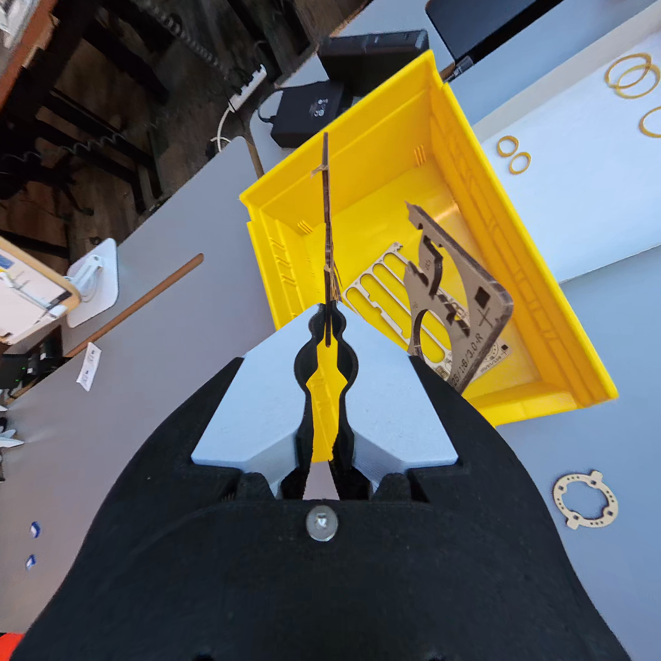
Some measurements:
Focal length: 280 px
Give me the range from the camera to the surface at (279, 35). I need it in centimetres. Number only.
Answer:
146.0
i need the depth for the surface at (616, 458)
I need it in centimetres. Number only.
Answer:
22.6
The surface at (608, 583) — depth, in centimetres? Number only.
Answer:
22.2
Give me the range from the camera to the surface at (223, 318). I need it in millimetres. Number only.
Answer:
455
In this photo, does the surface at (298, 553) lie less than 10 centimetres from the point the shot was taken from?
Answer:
Yes.
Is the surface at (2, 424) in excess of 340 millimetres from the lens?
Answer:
Yes.
